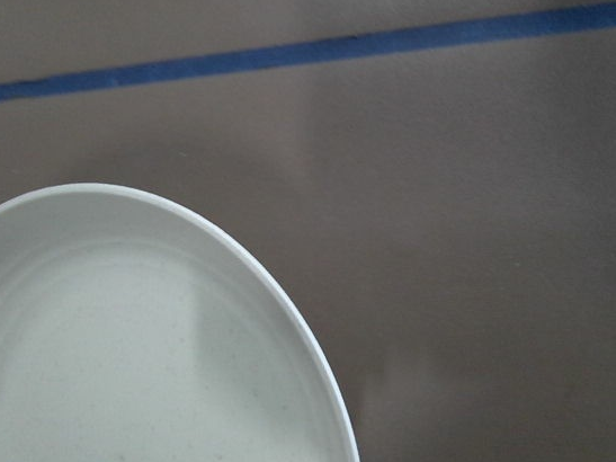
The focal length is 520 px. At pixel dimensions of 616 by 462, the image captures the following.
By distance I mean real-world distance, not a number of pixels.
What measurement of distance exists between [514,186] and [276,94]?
0.368 ft

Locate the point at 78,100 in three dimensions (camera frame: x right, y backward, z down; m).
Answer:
(-0.115, -0.262, -0.065)

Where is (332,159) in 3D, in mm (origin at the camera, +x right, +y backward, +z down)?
(11, -234, -32)

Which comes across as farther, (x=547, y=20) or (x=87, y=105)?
(x=87, y=105)

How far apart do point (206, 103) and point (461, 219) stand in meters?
0.13

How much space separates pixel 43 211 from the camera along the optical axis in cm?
20.4

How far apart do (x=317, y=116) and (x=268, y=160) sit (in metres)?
0.03

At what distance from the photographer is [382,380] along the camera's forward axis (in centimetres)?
22.5

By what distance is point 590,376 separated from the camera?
20.8 centimetres

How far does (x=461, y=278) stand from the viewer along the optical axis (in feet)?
0.72

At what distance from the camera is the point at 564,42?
214 mm

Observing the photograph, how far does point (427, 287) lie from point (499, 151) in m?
0.07

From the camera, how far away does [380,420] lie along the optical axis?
0.738 feet

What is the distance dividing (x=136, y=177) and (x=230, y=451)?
0.13 m

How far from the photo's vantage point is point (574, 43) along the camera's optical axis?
21.3 cm

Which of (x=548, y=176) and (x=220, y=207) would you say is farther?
(x=220, y=207)

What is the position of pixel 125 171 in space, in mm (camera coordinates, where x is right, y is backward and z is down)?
(-89, -255, -29)

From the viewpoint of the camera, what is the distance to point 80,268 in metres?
0.21

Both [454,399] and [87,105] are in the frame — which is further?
[87,105]

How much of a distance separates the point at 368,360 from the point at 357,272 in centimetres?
3.9

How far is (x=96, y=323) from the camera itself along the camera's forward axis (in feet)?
0.70
